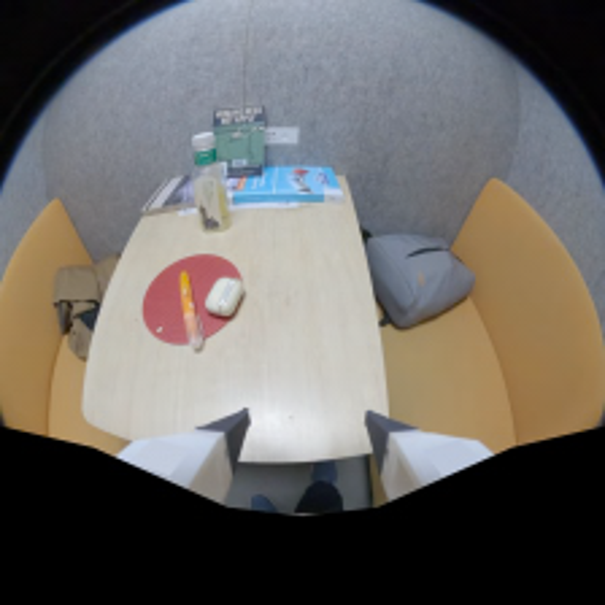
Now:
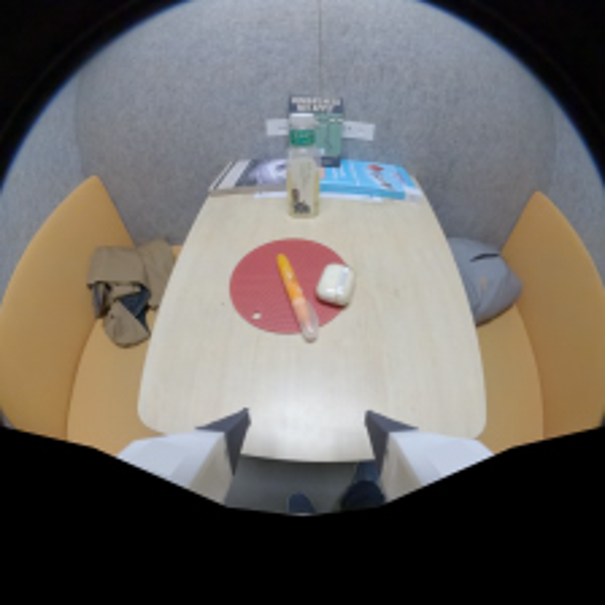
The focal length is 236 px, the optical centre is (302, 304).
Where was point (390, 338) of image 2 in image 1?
[272, 347]
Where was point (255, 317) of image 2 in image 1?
[158, 330]
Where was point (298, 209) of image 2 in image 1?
[208, 225]
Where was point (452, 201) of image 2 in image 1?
[390, 197]
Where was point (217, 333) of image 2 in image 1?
[131, 346]
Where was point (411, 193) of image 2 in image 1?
[331, 194]
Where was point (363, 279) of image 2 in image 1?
[256, 289]
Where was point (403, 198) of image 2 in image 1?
[322, 200]
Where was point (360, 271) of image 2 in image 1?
[254, 281]
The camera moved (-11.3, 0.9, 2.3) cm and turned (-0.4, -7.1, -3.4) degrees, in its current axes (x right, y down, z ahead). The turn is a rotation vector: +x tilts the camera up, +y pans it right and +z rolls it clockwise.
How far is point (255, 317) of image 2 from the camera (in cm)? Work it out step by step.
Same point in image 1: (158, 330)
Lens distortion: too large to triangulate
Depth by eye ≈ 29.9 cm
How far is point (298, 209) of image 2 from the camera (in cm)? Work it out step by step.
Same point in image 1: (208, 225)
Lens distortion: too large to triangulate
Depth by eye ≈ 41.1 cm
